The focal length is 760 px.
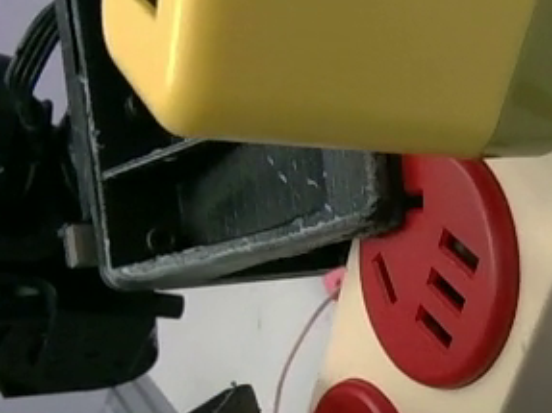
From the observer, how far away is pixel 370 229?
11.2cm

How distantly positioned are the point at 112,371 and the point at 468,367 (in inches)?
9.08

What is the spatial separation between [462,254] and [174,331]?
2.099 ft

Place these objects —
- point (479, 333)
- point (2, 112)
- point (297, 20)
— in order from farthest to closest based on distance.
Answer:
point (2, 112)
point (479, 333)
point (297, 20)

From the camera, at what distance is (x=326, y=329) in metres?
0.465

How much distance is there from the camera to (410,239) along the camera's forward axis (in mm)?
109

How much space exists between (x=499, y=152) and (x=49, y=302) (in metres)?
0.231

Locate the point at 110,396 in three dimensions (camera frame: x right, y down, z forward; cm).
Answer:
(-17.4, 20.3, 83.0)

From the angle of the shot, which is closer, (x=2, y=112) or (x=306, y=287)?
(x=2, y=112)

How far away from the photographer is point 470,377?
0.098m

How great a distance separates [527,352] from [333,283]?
37.0 centimetres

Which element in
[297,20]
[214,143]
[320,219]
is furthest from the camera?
[214,143]

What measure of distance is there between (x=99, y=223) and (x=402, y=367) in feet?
0.266

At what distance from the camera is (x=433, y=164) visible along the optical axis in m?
0.104

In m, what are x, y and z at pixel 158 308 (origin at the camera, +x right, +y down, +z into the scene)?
(-0.043, 0.038, 0.291)

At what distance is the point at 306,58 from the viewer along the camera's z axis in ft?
0.213

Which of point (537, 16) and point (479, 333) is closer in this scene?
point (537, 16)

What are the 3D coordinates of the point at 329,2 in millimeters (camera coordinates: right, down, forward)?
(5, -16, 64)

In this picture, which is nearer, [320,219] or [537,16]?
[537,16]

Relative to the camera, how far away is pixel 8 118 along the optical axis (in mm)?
243

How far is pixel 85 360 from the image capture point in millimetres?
297

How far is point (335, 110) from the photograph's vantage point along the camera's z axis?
0.068 metres
